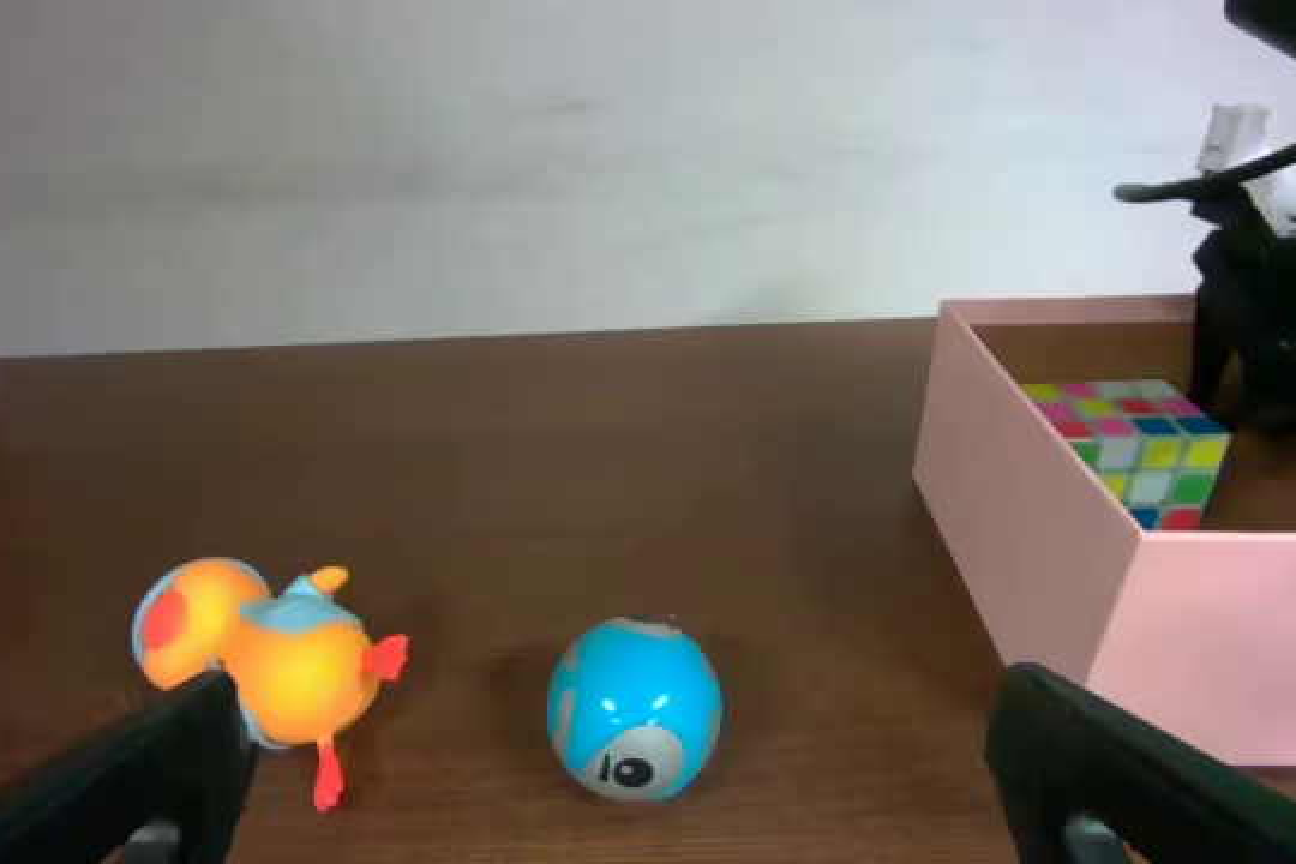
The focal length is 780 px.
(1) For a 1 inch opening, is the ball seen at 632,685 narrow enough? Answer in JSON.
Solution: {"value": false}
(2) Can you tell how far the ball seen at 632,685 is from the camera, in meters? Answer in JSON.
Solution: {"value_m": 0.244}
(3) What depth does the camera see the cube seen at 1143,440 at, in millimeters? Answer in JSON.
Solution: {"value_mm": 345}
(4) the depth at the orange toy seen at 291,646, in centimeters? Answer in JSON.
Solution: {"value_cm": 27.3}
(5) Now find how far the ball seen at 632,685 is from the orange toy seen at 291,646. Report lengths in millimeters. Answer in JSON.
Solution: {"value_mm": 123}
